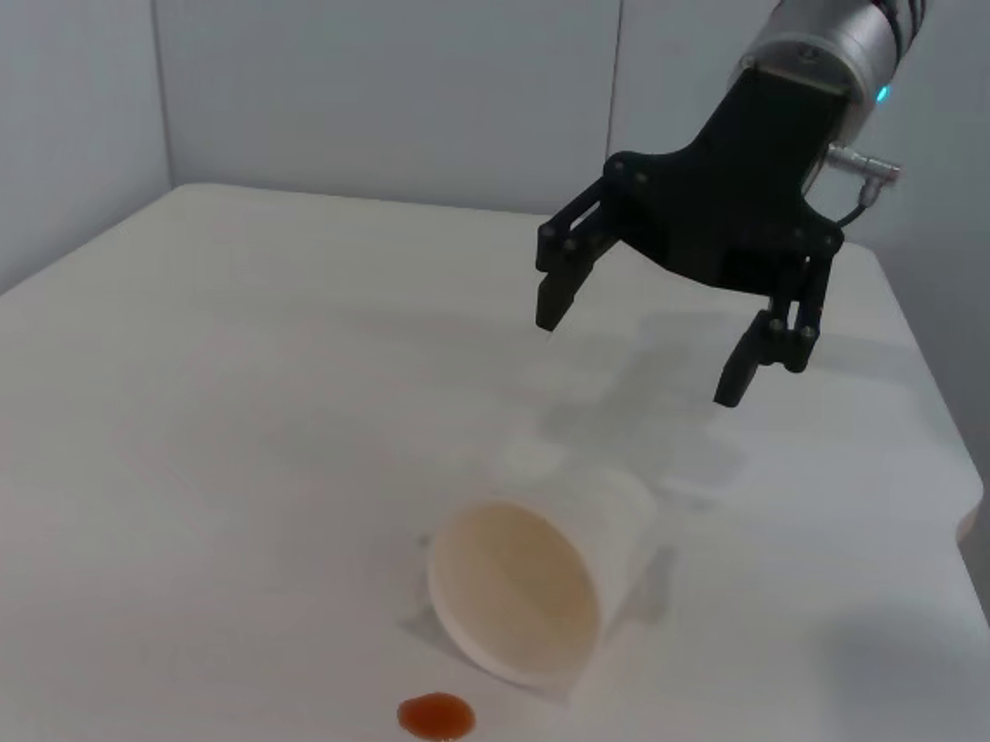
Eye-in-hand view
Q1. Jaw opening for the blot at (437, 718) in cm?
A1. around 2.7 centimetres

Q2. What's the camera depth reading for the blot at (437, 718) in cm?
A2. around 37.5 centimetres

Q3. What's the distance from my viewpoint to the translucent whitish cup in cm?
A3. around 42.1 centimetres

